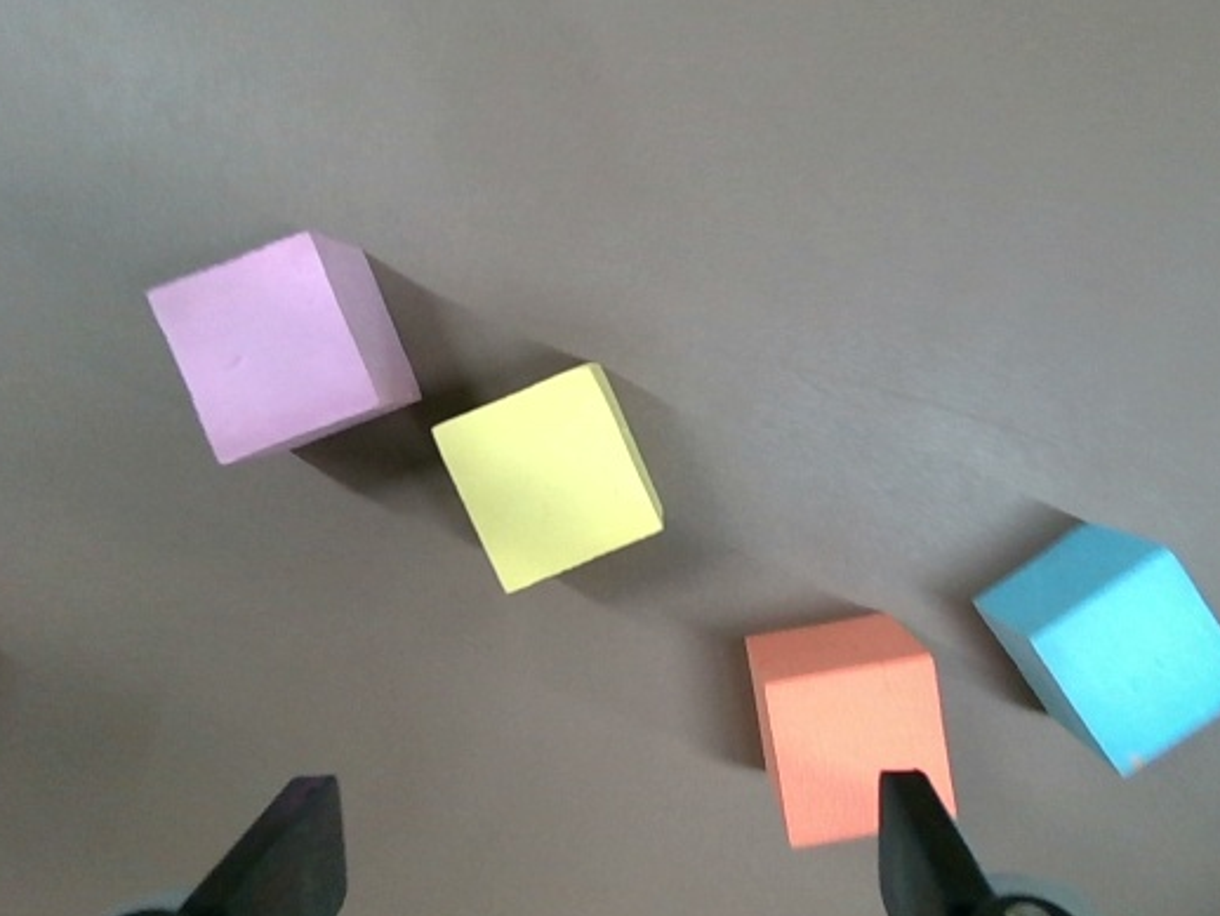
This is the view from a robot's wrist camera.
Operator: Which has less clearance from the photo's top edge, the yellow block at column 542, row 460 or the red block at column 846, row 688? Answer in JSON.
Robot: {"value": "the yellow block"}
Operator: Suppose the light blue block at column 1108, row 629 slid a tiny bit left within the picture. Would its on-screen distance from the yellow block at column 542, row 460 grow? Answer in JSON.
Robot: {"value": "no"}
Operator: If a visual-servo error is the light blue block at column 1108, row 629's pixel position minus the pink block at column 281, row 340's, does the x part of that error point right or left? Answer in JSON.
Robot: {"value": "right"}
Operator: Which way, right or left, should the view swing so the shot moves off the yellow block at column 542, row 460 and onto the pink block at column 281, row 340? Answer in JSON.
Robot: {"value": "left"}
